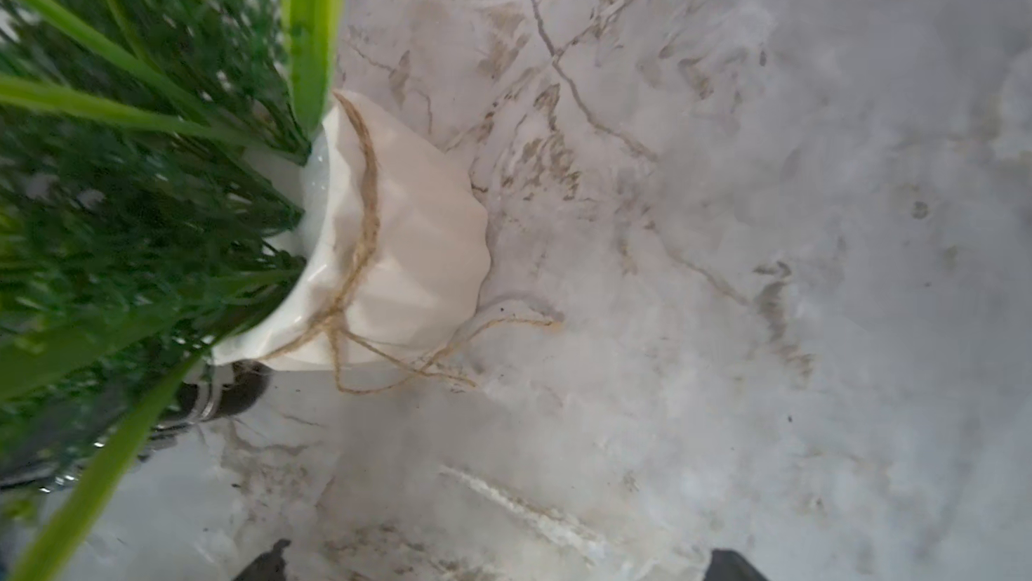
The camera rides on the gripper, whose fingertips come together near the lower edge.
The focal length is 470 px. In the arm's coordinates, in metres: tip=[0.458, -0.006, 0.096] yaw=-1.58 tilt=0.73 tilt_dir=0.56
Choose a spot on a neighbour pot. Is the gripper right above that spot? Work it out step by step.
Neighbour pot: pixel (413, 301)
Spot straight below the gripper: (598, 494)
Error right in the picture: about -0.048 m
Error up in the picture: about 0.060 m
Picture right, in the arm's axes = (cos(yaw), sin(yaw)) = (cos(-1.58), sin(-1.58)) = (-0.009, -1.000)
Picture up, in the arm's axes = (-sin(yaw), cos(yaw)) = (1.000, -0.009)
Move = error right * picture right + error up * picture up = -0.048 * (-0.009, -1.000) + 0.060 * (1.000, -0.009) = (0.060, 0.047) m
Goal = tip + move = (0.458, -0.006) + (0.060, 0.047) = (0.518, 0.041) m
Length of the move = sqrt(0.060^2 + 0.047^2) = 0.076 m
Lined up (within 0.02 m)? 0.076 >= 0.02, so no
